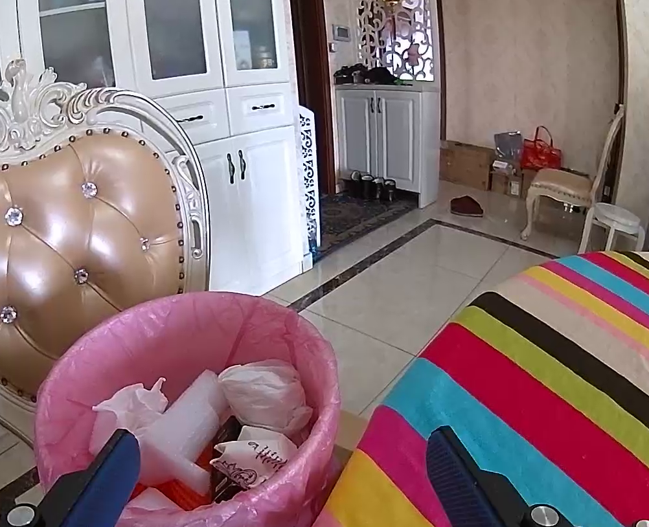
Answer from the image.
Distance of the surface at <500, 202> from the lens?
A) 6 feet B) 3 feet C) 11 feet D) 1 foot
C)
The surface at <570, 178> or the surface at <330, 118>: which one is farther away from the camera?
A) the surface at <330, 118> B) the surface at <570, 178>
A)
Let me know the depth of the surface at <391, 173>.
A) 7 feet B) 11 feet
B)
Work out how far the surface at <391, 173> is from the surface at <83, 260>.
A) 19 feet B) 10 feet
B)
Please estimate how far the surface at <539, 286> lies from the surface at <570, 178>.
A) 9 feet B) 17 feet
A)
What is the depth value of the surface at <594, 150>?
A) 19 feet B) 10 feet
B)
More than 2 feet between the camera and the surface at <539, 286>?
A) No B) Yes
A)
